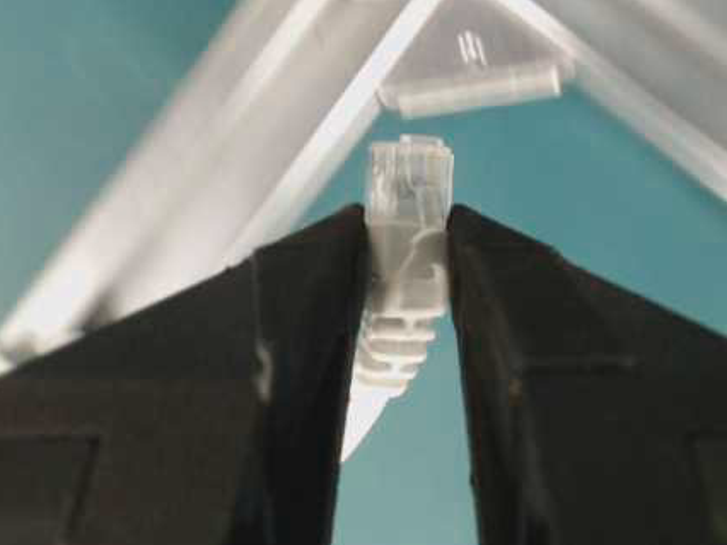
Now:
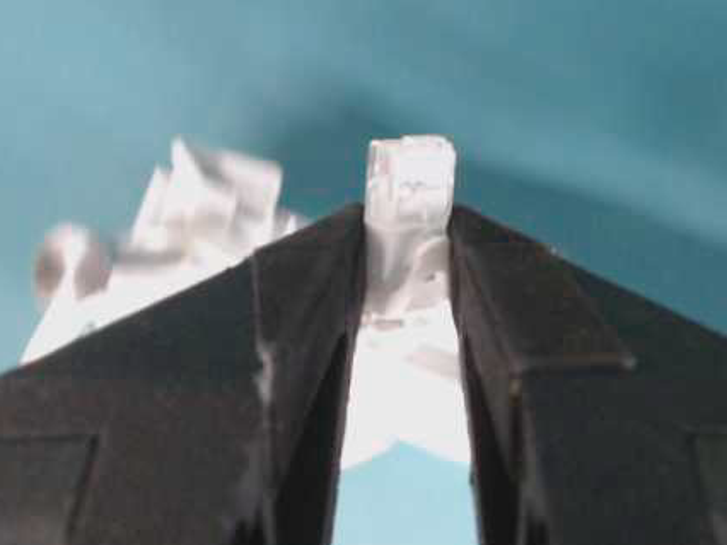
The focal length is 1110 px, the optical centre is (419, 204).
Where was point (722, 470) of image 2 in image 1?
on the gripper
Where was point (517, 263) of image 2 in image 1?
on the gripper
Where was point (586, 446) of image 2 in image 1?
on the gripper
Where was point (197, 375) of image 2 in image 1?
on the gripper
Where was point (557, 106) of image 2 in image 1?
out of view
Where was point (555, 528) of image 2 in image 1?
on the gripper
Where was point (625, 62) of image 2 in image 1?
out of view
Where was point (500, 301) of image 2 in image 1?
on the gripper
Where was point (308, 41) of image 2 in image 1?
out of view
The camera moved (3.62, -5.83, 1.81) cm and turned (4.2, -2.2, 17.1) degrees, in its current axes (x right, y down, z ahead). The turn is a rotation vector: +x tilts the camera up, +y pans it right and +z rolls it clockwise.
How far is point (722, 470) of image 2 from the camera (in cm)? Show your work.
Same point in image 1: it moves with the camera, so can't triangulate
Estimated depth ≈ 7.3 cm
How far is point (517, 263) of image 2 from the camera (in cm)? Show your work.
Same point in image 1: it moves with the camera, so can't triangulate
Estimated depth ≈ 11.5 cm
